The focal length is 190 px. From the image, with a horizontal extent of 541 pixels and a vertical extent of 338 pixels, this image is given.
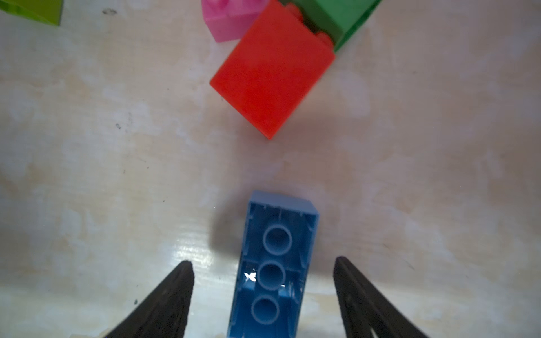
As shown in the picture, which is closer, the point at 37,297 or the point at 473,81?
the point at 473,81

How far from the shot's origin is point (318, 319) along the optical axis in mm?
112

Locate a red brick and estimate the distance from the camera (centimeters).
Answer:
(272, 73), 7.3 centimeters

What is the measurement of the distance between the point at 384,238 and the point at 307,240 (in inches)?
2.03

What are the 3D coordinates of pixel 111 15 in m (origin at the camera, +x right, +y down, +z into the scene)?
(-0.085, -0.076, 0.105)

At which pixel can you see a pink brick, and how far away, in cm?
[231, 20], 8.6 cm

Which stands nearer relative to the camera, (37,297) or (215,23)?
(215,23)

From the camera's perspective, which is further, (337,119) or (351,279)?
(337,119)

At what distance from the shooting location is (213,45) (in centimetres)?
10.4

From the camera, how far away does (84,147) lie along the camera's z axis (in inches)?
4.40

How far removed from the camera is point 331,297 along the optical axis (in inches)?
4.35

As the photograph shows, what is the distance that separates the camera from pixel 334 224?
107 millimetres

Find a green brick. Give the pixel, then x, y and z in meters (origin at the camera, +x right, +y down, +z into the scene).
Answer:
[339, 17], at (0.029, -0.051, 0.071)

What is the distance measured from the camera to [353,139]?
0.338 ft

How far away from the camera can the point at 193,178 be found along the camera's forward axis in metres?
0.110

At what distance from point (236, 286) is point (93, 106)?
12.2cm

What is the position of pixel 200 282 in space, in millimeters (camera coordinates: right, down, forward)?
(-38, 68, 114)

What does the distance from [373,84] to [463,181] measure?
69 millimetres

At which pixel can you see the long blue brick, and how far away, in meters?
(278, 243), 0.091 meters

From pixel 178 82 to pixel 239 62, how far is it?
0.050 meters

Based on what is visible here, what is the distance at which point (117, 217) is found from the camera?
0.114 metres
